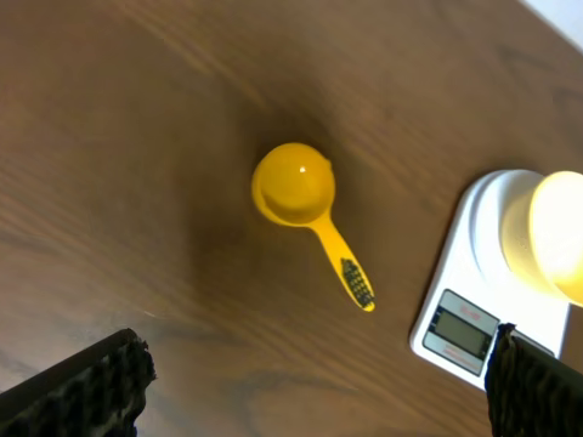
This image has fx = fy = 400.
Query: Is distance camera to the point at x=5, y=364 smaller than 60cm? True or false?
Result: True
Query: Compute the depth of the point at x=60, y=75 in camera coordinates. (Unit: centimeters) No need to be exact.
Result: 30cm
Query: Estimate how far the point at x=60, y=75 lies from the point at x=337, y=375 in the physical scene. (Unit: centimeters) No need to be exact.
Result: 31cm
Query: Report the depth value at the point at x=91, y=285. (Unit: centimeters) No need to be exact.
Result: 28cm
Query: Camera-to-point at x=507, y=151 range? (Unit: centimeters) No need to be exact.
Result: 43cm
